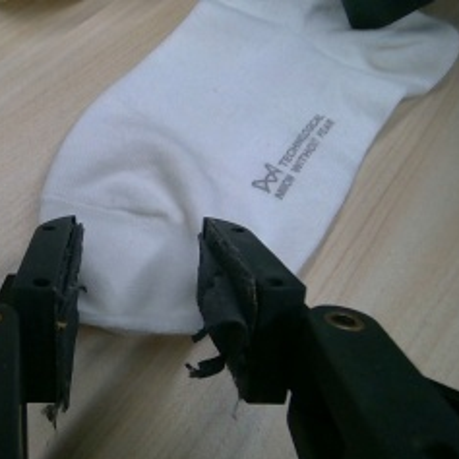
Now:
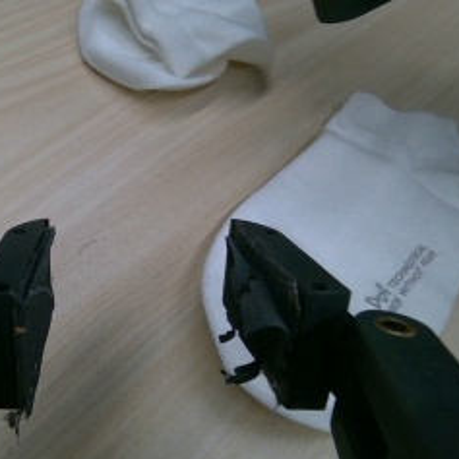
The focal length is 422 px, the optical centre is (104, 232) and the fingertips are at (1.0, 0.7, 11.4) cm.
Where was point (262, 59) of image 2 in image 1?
out of view
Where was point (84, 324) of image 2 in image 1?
out of view
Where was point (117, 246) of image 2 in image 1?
out of view
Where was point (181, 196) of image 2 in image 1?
[57, 122]
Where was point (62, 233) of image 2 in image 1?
out of view
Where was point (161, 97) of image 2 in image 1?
[40, 8]
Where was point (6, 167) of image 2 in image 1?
out of view
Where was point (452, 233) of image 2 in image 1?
[351, 97]
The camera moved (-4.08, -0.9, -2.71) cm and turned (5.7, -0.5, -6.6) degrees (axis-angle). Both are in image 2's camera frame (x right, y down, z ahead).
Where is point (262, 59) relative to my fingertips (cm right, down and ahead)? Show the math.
Same point in image 1: out of view, so can't triangulate
Depth ~ 20.1 cm
Right of the camera ~ 7.6 cm
Down from the camera ~ -8.4 cm
From the fingertips = (right, down, depth) - fingertips = (7.6, -8.4, 20.1) - (1.0, 0.7, 11.4) = (6.6, -9.1, 8.7) cm
Would the fingertips close on that exact spot? no
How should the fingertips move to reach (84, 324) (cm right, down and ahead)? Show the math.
Same point in image 1: out of view, so can't triangulate
Depth ~ 13.5 cm
Right of the camera = (x - centre x) * depth / focal length = (84 - 104) * 13.5 / 422 = -0.6 cm
Down from the camera = (y - centre y) * depth / focal length = (324 - 232) * 13.5 / 422 = 2.9 cm
From the fingertips = (right, down, depth) - fingertips = (-0.6, 2.9, 13.5) - (1.0, 0.7, 11.4) = (-1.6, 2.2, 2.1) cm
Would the fingertips close on that exact spot? no
